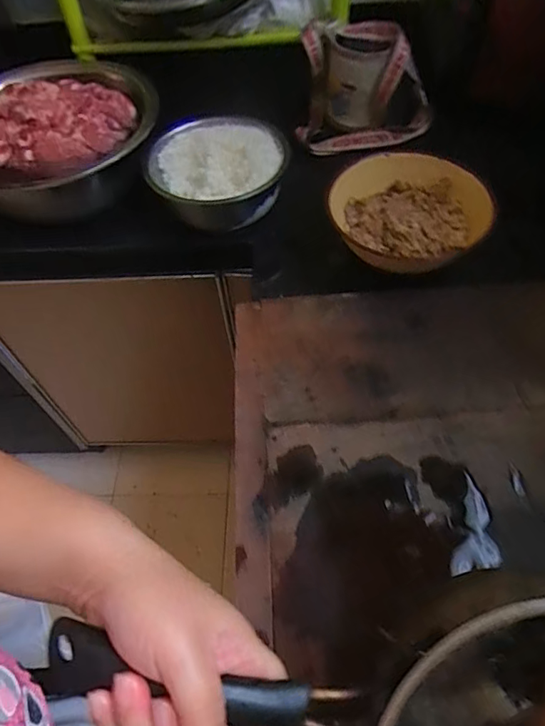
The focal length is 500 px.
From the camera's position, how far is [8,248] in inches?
26.49

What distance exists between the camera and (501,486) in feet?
1.426

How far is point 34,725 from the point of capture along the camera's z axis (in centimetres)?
22.2

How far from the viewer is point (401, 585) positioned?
15.50 inches

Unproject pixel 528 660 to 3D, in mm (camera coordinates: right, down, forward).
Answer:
(157, 183, 307)

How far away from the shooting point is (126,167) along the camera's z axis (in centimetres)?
61.1

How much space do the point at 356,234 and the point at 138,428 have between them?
81.3 cm

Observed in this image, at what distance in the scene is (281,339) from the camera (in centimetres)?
52.6

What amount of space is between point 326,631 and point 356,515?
9.3cm

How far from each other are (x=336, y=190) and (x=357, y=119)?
0.809 feet

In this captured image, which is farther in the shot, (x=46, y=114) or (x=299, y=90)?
(x=299, y=90)

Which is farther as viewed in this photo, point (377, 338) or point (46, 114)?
point (46, 114)

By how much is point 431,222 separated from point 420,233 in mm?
34

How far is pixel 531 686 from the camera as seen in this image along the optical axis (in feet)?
1.006

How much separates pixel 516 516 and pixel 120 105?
69.6 cm

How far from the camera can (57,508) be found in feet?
0.888

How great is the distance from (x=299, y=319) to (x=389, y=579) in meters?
0.269

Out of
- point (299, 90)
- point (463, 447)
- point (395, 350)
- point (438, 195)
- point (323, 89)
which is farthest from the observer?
point (299, 90)

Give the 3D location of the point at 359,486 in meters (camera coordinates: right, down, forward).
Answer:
(0.076, 0.109, 0.439)

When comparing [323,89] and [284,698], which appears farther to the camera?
[323,89]

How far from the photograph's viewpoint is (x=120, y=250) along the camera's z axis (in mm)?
660

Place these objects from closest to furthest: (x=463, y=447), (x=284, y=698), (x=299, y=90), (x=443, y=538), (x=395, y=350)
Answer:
1. (x=284, y=698)
2. (x=443, y=538)
3. (x=463, y=447)
4. (x=395, y=350)
5. (x=299, y=90)

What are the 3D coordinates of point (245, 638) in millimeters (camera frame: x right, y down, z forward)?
(-13, 139, 252)
